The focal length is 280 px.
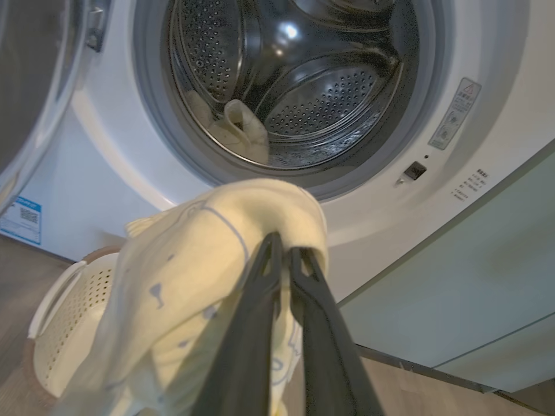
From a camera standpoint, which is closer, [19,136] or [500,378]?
[19,136]

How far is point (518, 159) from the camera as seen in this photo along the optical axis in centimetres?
32.7

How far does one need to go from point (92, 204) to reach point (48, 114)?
0.917ft

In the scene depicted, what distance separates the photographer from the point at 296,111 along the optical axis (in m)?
0.686

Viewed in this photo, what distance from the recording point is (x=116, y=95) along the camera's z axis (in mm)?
330

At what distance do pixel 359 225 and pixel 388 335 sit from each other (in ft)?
1.184

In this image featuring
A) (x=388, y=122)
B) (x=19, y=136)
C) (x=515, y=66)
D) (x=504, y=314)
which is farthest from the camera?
(x=504, y=314)

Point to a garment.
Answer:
(189, 260)

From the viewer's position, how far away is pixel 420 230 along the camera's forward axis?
1.353ft

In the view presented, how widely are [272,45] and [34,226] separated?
570 mm

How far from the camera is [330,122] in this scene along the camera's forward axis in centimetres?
67.8

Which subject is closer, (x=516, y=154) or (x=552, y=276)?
(x=516, y=154)

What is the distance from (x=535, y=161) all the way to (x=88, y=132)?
21.81 inches

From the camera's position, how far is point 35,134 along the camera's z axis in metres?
0.179

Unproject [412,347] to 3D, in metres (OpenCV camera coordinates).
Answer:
(0.328, 0.339, 0.672)

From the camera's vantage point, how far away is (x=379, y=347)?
0.677 metres

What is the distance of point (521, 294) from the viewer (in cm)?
51.8

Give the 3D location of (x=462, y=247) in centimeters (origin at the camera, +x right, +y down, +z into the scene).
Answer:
(29.4, 6.3, 43.3)
